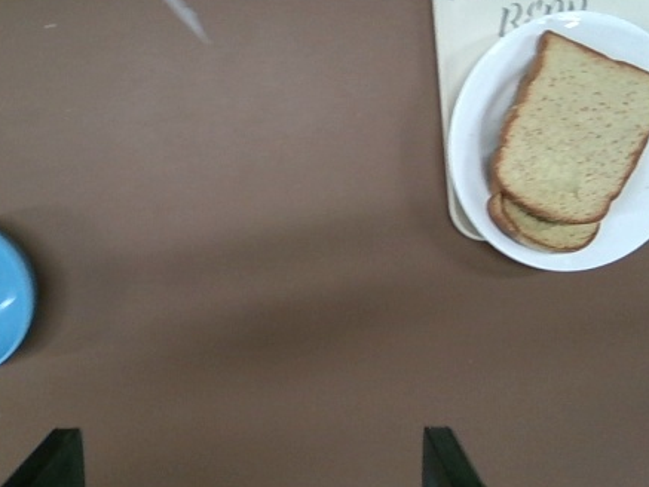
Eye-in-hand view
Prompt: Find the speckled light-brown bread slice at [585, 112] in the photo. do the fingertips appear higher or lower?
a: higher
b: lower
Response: b

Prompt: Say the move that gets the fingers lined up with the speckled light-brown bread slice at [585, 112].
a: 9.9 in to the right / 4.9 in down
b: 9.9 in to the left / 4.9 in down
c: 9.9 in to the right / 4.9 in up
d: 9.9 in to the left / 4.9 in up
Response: c

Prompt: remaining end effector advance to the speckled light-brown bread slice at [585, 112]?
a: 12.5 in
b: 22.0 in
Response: a

